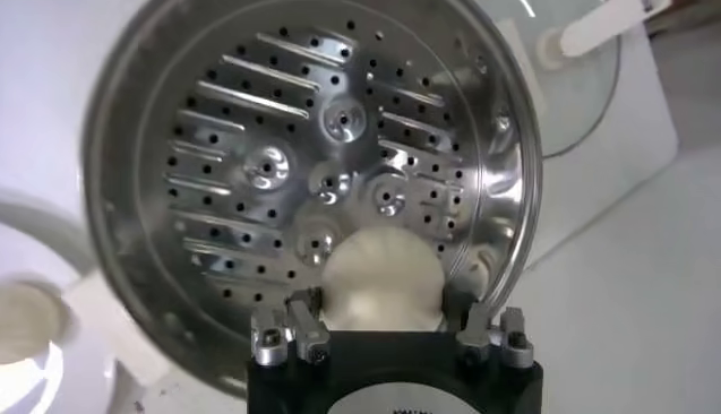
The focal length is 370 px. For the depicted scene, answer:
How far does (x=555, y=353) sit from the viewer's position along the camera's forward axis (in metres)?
0.570

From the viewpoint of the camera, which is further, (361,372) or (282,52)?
(282,52)

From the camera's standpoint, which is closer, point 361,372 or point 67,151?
point 361,372

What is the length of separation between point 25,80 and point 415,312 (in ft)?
1.409

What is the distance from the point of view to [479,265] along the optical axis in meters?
0.300

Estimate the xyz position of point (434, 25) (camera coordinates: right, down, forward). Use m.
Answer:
(0.057, -0.140, 0.286)

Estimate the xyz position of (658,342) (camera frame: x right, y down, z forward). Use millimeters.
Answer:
(512, 233, 626)

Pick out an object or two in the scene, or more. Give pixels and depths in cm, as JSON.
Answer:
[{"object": "bun", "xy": [380, 282], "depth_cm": 22.7}, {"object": "perforated tray", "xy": [281, 169], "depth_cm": 29.4}]

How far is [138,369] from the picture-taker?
0.779 ft

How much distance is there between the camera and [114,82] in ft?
0.648

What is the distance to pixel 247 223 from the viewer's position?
0.293m

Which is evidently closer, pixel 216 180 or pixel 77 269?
pixel 216 180

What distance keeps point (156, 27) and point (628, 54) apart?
64.7 centimetres

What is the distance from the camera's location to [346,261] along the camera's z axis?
232 mm

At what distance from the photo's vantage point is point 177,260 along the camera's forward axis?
0.280 metres

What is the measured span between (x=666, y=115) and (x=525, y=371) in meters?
0.656

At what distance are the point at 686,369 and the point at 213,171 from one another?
84.8cm

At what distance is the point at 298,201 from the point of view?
0.300m
